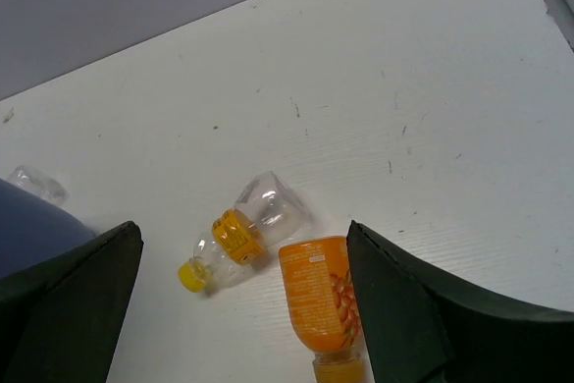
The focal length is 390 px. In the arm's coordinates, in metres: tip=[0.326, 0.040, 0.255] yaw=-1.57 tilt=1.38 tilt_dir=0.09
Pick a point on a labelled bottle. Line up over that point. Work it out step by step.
Labelled bottle: at (267, 212)
Where the gripper would land: (344, 309)
Offset right in the image: about -0.071 m
Offset up in the image: about 0.098 m
Image right, in the arm's axes = (cos(yaw), sin(yaw)) = (cos(-1.57), sin(-1.57)) = (0.001, -1.000)
Image up, in the arm's axes = (-sin(yaw), cos(yaw)) = (1.000, 0.001)
Move = offset right * image right + offset up * image up = -0.071 * (0.001, -1.000) + 0.098 * (1.000, 0.001) = (0.098, 0.071) m
New position = tip + move = (0.326, 0.040) + (0.098, 0.071) = (0.424, 0.111) m
Length of the move = sqrt(0.098^2 + 0.071^2) = 0.121 m
Lined up before the move (within 0.02 m)? 0.121 >= 0.02, so no
